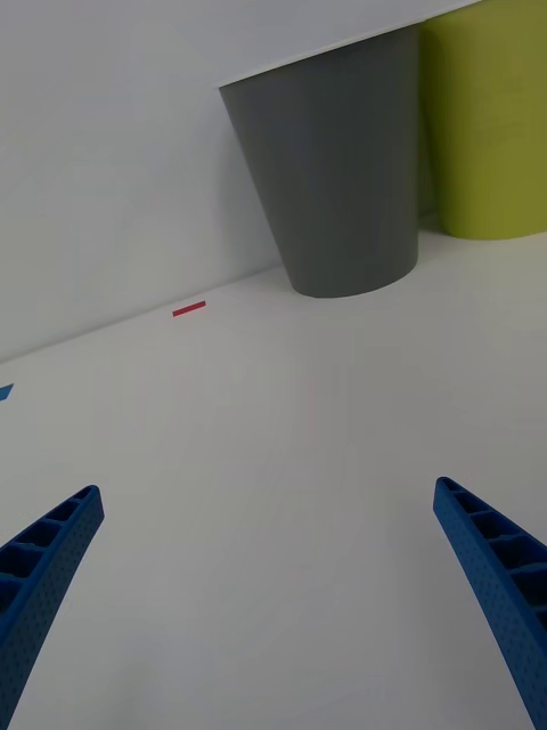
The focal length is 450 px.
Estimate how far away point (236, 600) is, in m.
0.229
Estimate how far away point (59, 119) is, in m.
0.496
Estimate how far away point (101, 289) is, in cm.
59.3
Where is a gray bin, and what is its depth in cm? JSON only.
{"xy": [333, 161], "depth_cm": 41.0}
